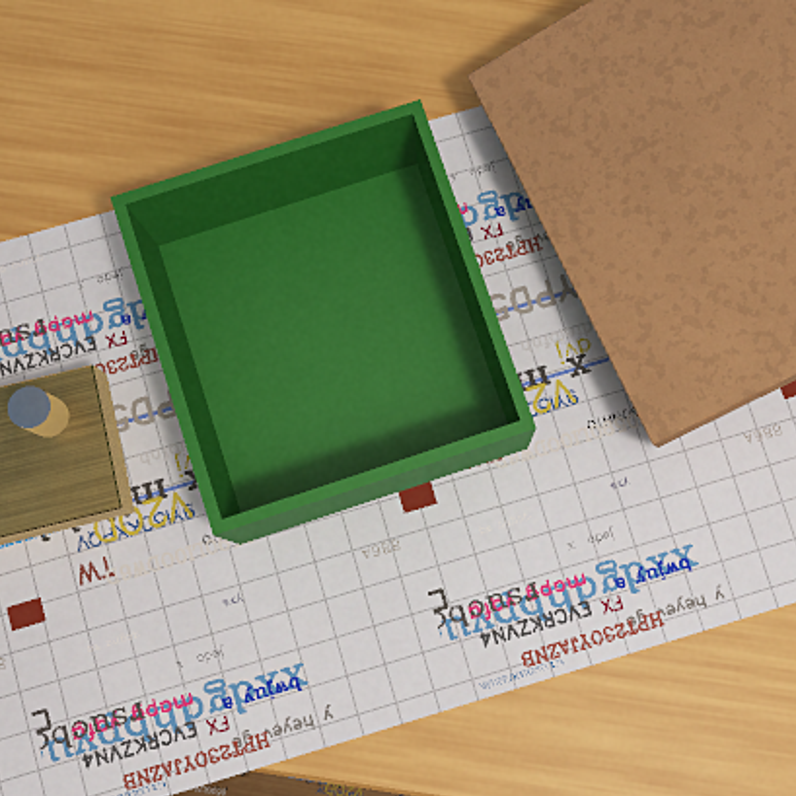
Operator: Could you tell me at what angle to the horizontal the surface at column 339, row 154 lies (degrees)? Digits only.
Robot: 90
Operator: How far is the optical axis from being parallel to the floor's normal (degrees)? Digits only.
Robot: 12
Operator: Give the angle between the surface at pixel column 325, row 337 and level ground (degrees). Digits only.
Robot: 0
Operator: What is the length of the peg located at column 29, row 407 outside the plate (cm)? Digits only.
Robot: 1.8
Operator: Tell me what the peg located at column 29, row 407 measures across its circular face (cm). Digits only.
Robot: 1.6
